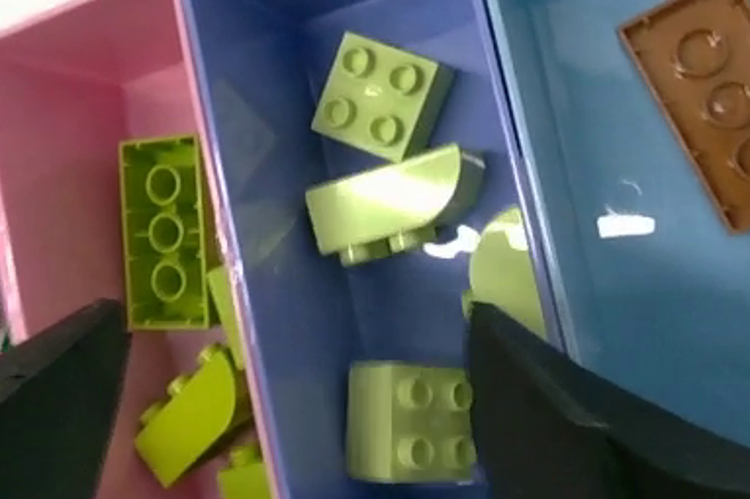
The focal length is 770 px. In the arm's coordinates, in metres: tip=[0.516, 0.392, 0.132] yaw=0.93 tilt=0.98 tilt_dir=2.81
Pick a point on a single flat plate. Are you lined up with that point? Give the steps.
Single flat plate: at (733, 100)
Spot straight below the gripper: (439, 295)
Offset right in the picture: about 0.082 m
Offset up in the picture: about 0.054 m
Picture right, in the arm's axes = (cos(yaw), sin(yaw)) = (cos(0.93), sin(0.93)) = (0.598, 0.802)
Picture up, in the arm's axes = (-sin(yaw), cos(yaw)) = (-0.802, 0.598)
Move = offset right * picture right + offset up * picture up = 0.082 * (0.598, 0.802) + 0.054 * (-0.802, 0.598) = (0.006, 0.098) m
Goal = tip + move = (0.516, 0.392) + (0.006, 0.098) = (0.522, 0.490) m
Distance to move = sqrt(0.006^2 + 0.098^2) = 0.098 m
Lined up (within 0.02 m)? 0.098 >= 0.02, so no
